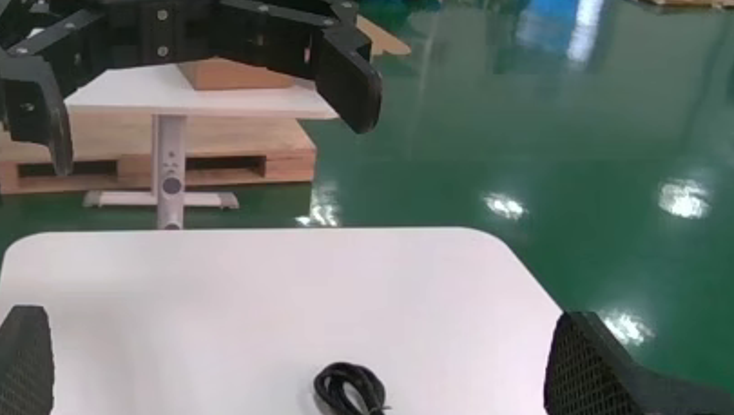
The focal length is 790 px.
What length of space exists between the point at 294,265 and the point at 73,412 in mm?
304

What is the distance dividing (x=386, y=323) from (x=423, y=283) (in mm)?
82

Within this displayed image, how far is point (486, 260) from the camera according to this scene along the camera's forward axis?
0.90m

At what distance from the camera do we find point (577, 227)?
2.48 m

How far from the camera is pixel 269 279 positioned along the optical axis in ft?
2.73

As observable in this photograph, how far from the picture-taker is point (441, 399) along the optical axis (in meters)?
0.70

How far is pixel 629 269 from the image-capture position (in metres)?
2.29

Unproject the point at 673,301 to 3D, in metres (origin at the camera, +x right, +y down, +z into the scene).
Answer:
(0.793, 0.253, 2.179)

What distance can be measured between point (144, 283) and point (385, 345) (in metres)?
0.26

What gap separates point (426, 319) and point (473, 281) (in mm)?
90

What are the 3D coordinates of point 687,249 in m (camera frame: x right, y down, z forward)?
(0.917, 0.128, 2.429)

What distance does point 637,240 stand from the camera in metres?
2.45

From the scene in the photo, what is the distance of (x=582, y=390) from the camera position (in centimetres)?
14.2

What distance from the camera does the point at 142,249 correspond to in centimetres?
86.8

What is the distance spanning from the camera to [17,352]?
119mm

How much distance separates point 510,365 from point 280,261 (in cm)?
27.1

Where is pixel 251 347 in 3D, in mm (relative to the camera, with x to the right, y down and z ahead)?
(-110, 132, 733)

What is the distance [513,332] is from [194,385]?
31.5 cm
